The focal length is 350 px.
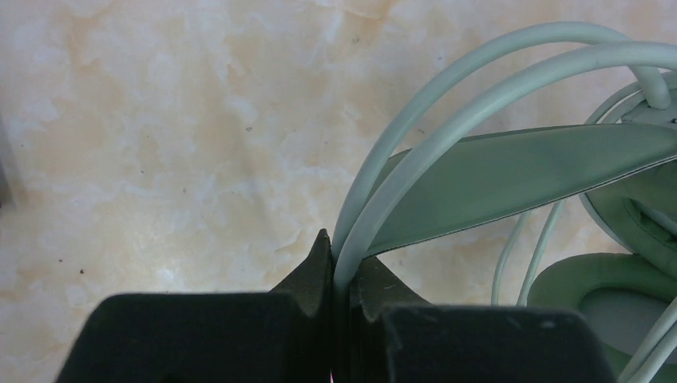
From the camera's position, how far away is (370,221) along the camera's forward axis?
9.6 centimetres

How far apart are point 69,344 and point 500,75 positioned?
0.384m

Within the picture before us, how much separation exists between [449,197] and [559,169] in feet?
0.121

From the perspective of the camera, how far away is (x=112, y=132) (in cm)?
23.6

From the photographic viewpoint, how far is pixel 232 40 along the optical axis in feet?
0.786

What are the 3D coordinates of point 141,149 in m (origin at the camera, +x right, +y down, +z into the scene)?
(-0.142, -0.029, 0.240)

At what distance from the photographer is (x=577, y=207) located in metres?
0.293

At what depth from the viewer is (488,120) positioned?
273mm

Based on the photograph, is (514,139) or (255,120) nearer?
(514,139)

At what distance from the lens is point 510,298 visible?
11.66 inches

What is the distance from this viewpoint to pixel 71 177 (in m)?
0.236

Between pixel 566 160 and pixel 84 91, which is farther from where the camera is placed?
pixel 84 91

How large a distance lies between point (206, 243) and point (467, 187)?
0.674 feet

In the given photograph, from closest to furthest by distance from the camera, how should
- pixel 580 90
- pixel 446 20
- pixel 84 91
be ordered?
pixel 84 91 < pixel 446 20 < pixel 580 90

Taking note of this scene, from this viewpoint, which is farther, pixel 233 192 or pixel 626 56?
pixel 233 192

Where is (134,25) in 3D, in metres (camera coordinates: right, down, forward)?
(-0.141, -0.112, 0.230)

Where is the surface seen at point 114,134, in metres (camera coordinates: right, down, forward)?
(-0.159, -0.040, 0.236)

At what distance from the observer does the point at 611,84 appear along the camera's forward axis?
28.4cm

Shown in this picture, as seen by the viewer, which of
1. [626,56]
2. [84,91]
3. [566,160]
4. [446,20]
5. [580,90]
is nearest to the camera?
[626,56]

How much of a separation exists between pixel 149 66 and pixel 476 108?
231 mm

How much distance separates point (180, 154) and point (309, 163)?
3.62 inches

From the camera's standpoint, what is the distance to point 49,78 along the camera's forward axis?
227mm

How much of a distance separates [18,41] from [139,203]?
0.415ft
